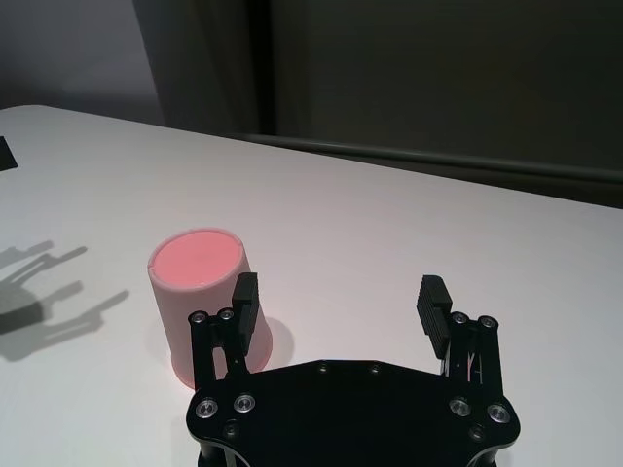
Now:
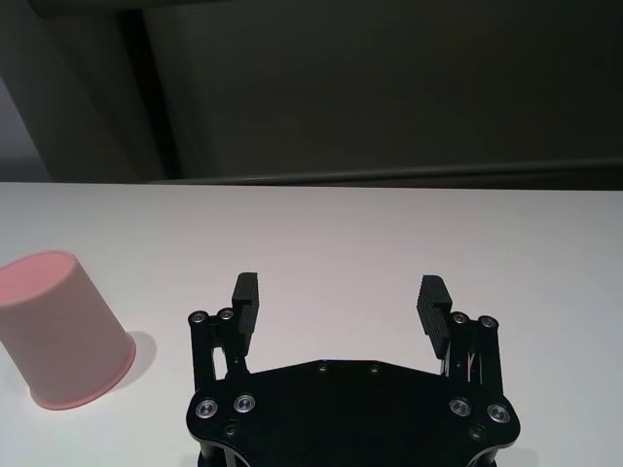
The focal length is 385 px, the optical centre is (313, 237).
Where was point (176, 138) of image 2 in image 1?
[277, 90]
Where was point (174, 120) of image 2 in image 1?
[279, 70]
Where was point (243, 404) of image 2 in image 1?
on the gripper
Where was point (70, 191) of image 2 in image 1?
[187, 139]
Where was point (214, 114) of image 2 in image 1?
[322, 70]
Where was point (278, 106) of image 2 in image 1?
[392, 70]
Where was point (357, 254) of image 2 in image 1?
[504, 271]
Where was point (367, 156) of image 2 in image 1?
[477, 138]
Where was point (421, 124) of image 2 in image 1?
[548, 112]
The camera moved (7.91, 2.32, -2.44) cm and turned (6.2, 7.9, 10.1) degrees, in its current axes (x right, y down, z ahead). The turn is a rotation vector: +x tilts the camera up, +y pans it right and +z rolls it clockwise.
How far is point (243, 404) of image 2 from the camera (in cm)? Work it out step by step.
Same point in image 1: it moves with the camera, so can't triangulate
Depth ~ 10.6 cm
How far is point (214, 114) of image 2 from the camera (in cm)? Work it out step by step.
Same point in image 1: (322, 70)
Lens distortion: small
Without the rotation = (322, 70) rotated by (-6.2, -7.9, -10.1) degrees = (245, 121)
Disparity in x = 245 - 214 = 31 px
Pixels from centre = 245 - 313 = -68 px
Depth = (focal length * move right - pixels from centre * move ahead) / disparity = (385 * 7.91 - (-68) * (-2.44)) / 31 = (3045.35 - 165.92) / 31 = 2879.43 / 31 = 92.9 cm
